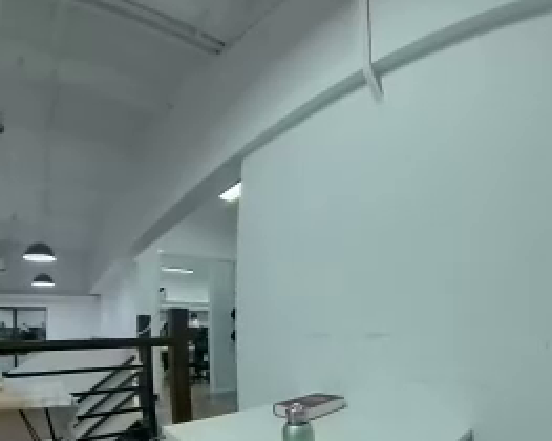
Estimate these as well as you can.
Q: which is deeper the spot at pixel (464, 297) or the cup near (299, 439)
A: the spot at pixel (464, 297)
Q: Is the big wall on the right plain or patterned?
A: Plain white
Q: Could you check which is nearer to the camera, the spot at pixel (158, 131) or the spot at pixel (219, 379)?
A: the spot at pixel (158, 131)
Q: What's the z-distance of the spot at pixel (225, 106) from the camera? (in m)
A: around 2.53 m
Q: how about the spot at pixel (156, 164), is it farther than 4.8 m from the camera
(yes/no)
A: no
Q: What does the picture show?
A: It shows an indoor space with a white wall, a white table holding a book and a bottle, a dark railing, and hanging lamps in the background.
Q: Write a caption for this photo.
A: A book and a bottle rest on a white table beside a large white wall.
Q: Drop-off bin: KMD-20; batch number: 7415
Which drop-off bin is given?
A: The drop-off bin is KMD-20.
